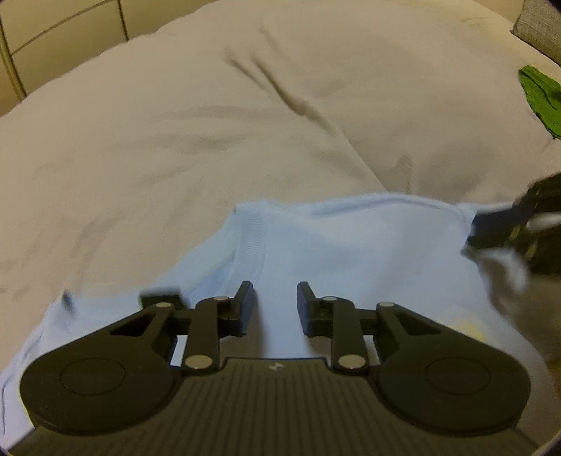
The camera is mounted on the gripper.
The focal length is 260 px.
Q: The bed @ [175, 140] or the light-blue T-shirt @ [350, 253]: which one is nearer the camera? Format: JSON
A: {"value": "light-blue T-shirt"}
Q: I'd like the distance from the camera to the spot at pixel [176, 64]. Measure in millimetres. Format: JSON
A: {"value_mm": 391}
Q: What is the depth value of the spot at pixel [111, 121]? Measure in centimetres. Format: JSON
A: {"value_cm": 31.5}
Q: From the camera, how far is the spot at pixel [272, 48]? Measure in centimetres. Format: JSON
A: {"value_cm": 36.5}
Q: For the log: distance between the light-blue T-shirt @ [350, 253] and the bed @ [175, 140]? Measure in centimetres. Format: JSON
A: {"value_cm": 23.1}
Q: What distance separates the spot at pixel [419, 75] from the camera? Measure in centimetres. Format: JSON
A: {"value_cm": 29.6}
